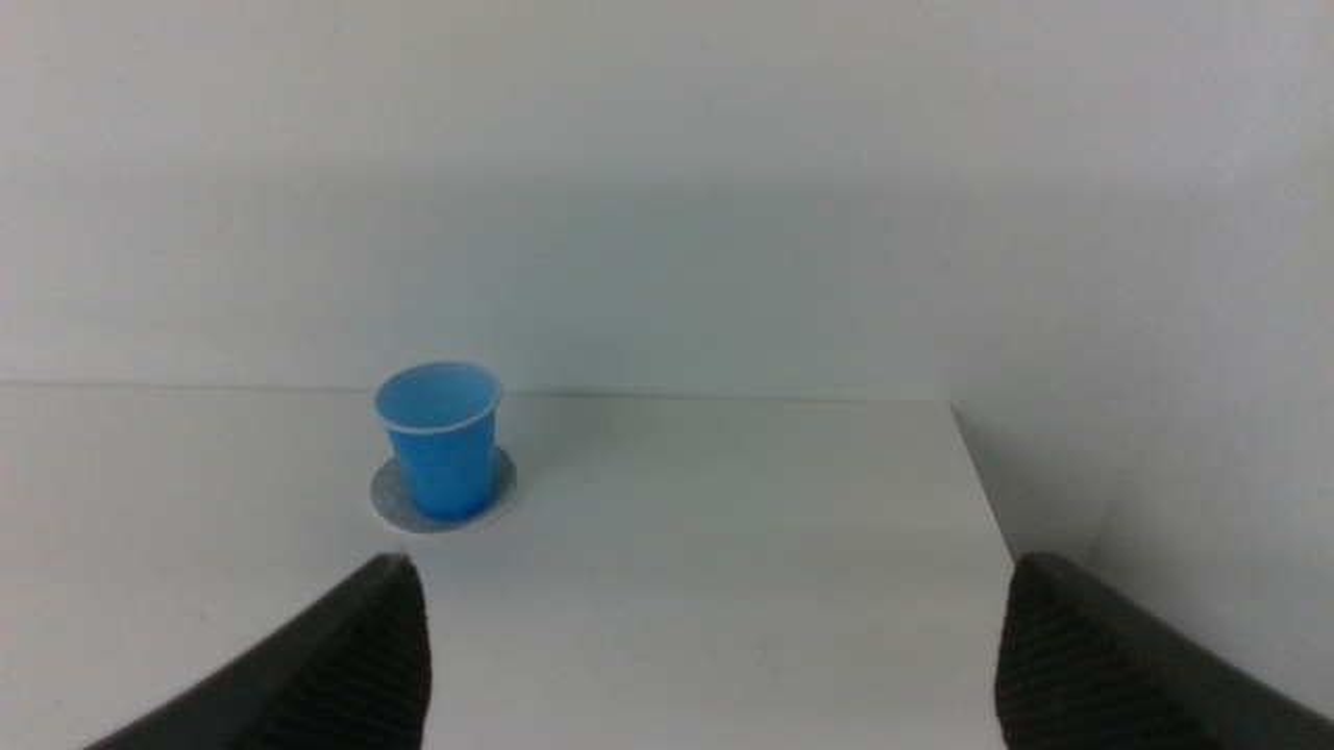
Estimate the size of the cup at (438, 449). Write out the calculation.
Actual span ≈ 9.4 cm
Edges: (438, 363), (438, 517)
Span in pixels = 517 − 363 = 154 px
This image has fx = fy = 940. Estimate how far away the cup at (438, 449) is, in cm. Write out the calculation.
Depth = focal length × actual span / span in pixels = 940 × 9.4 / 154 = 57.4 cm
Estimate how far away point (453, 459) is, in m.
0.541
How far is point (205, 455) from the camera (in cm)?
64.2
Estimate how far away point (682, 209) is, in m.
0.607
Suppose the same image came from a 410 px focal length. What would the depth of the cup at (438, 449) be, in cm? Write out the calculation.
Depth = focal length × actual span / span in pixels = 410 × 9.4 / 154 = 25.0 cm
